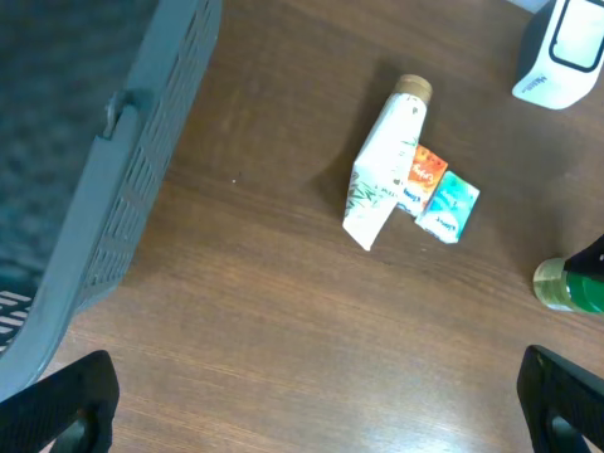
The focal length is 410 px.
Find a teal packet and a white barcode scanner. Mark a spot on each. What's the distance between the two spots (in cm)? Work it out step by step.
Teal packet: at (443, 218), depth: about 48.8 cm
White barcode scanner: at (566, 35), depth: about 51.0 cm
Gap in the image plane: about 28.3 cm
Depth gap = 51.0 - 48.8 = 2.2 cm
Total distance = sqrt(gap in the image plane^2 + depth gap^2) = sqrt(28.3^2 + 2.2^2) = 28.4 cm
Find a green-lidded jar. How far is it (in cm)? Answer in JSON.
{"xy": [569, 291], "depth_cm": 46.4}
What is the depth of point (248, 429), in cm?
43.8
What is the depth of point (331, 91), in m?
0.512
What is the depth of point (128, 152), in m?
0.213
